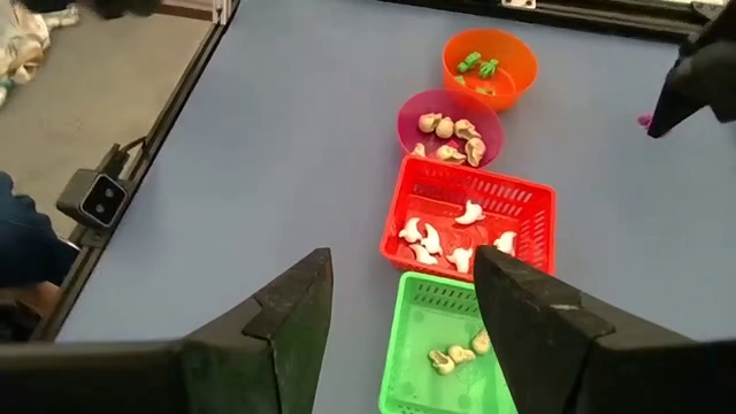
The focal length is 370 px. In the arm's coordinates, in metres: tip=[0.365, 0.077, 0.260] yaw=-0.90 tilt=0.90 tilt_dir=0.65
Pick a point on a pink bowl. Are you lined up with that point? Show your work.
Pink bowl: pixel (455, 104)
Spot straight below the gripper: (372, 377)
Gap right in the picture ≈ 0.098 m
Gap up in the picture ≈ 0.294 m
Picture right, in the arm's axes = (cos(yaw), sin(yaw)) = (cos(-0.90), sin(-0.90)) = (0.622, -0.783)
Picture up, in the arm's axes = (-sin(yaw), cos(yaw)) = (0.783, 0.622)
Move = gap right × picture right + gap up × picture up = 0.098 × (0.622, -0.783) + 0.294 × (0.783, 0.622) = (0.291, 0.106) m
Goal = tip + move = (0.365, 0.077) + (0.291, 0.106) = (0.656, 0.183) m
Length of the move = √(0.291² + 0.106²) = 0.310 m
Lined up (within 0.02 m)? 0.310 ≥ 0.02, so no
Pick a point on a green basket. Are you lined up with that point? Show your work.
Green basket: pixel (438, 322)
Spot straight below the gripper: (372, 377)
Gap right in the picture ≈ 0.064 m
Gap up in the picture ≈ 0.048 m
Picture right, in the arm's axes = (cos(yaw), sin(yaw)) = (cos(-0.90), sin(-0.90)) = (0.622, -0.783)
Picture up, in the arm's axes = (-sin(yaw), cos(yaw)) = (0.783, 0.622)
Move = gap right × picture right + gap up × picture up = 0.064 × (0.622, -0.783) + 0.048 × (0.783, 0.622) = (0.077, -0.020) m
Goal = tip + move = (0.365, 0.077) + (0.077, -0.020) = (0.442, 0.057) m
Length of the move = √(0.077² + (-0.020)²) = 0.080 m
Lined up (within 0.02 m)? 0.080 ≥ 0.02, so no
